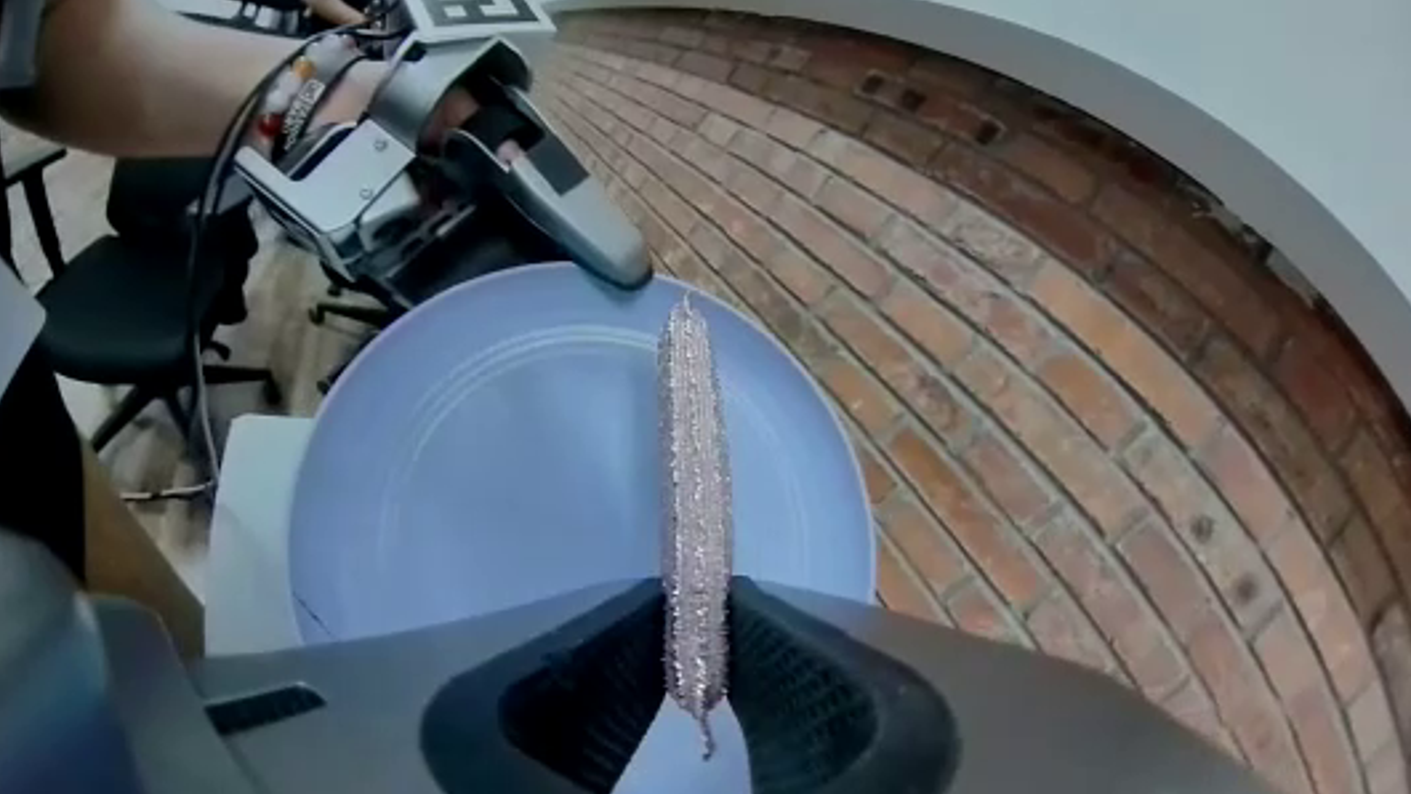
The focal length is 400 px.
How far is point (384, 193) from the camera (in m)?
0.126
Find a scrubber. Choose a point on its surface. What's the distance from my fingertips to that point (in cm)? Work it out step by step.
Where the fingertips would meet: pixel (668, 571), depth ≈ 10.7 cm
Scrubber: pixel (693, 496), depth ≈ 10.9 cm
Forward = object depth − fingertip depth = 10.9 − 10.7 = 0.2 cm
Right of the fingertips ≈ 0.7 cm
Down from the fingertips ≈ -2.1 cm
Distance = √(forward² + right² + down²) = √(0.2² + 0.7² + (-2.1)²) = 2.2 cm
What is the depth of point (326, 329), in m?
1.246
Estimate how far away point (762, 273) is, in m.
0.590
